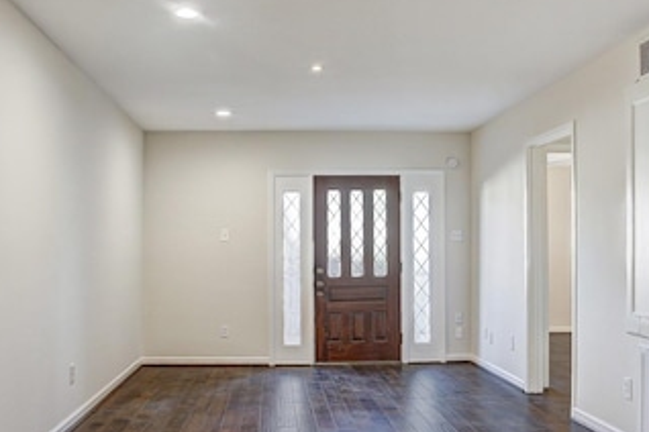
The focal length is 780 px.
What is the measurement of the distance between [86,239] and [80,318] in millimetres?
592

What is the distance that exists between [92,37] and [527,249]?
11.9 feet

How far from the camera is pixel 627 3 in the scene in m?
3.93

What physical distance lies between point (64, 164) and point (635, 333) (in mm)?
3737

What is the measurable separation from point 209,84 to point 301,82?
2.30 feet

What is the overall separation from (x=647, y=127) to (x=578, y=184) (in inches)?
46.0

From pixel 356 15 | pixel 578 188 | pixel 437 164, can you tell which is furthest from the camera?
pixel 437 164

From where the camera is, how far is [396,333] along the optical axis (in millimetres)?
8228

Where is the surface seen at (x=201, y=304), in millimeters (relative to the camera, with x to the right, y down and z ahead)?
(-1266, 941, 8285)

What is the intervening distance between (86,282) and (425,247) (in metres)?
3.67

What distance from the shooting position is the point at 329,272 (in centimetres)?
826

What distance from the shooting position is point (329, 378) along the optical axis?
7.31 metres

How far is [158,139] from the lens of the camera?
331 inches

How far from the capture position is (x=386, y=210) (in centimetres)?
830

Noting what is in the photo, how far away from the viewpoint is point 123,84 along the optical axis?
6191 millimetres

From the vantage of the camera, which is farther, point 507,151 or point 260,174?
point 260,174

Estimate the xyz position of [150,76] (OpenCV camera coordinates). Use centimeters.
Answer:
(-122, -98, 588)

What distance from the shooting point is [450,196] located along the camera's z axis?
825 cm

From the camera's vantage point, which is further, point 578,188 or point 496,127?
point 496,127

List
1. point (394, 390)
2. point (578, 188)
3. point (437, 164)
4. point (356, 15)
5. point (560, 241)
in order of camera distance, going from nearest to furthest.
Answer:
point (356, 15) → point (578, 188) → point (394, 390) → point (437, 164) → point (560, 241)

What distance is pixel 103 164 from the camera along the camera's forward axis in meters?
6.47

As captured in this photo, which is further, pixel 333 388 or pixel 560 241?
pixel 560 241

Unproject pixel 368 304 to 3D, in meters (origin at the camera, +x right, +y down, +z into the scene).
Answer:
(0.48, 0.95, 8.25)
